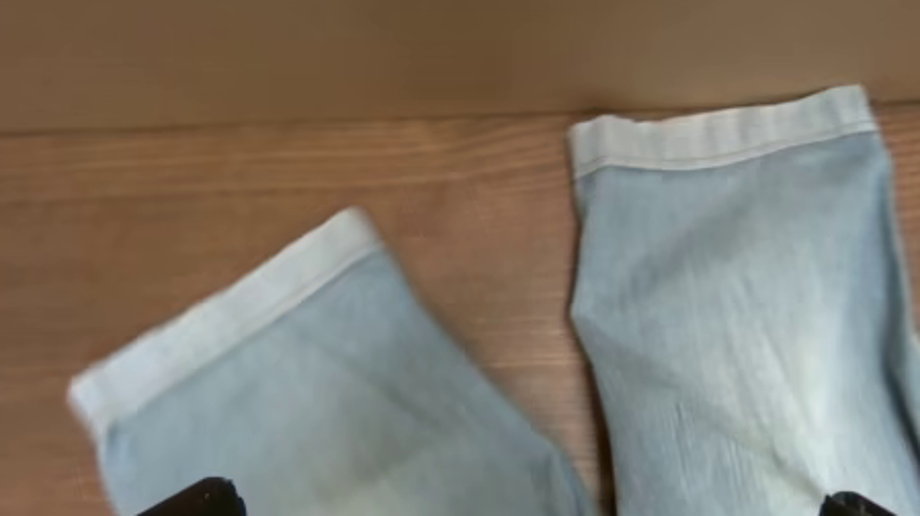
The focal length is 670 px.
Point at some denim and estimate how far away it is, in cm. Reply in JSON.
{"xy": [306, 392], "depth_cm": 39.8}
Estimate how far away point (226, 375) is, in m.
0.401
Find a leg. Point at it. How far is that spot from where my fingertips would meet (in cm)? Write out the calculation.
Where the fingertips would meet: at (526, 515), depth ~ 9.5 cm
Leg: at (779, 402), depth ~ 39.3 cm
Forward = object depth - fingertip depth = 39.3 - 9.5 = 29.8 cm
Right of the fingertips ~ 14.7 cm
Down from the fingertips ~ 3.9 cm
Distance = sqrt(forward**2 + right**2 + down**2) = sqrt(29.8**2 + 14.7**2 + 3.9**2) = 33.5 cm
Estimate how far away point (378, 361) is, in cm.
40.2
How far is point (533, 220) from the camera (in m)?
0.424
